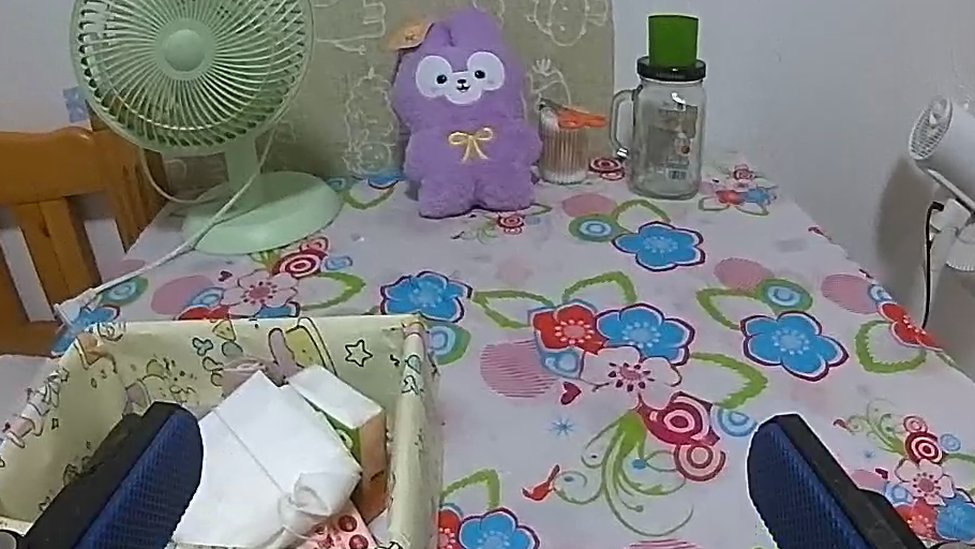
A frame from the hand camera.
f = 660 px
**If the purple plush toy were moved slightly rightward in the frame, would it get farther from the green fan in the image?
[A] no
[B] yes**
B

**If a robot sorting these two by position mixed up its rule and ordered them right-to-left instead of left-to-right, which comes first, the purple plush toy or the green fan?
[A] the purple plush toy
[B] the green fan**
A

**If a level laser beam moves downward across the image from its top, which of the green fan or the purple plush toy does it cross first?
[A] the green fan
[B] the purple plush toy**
A

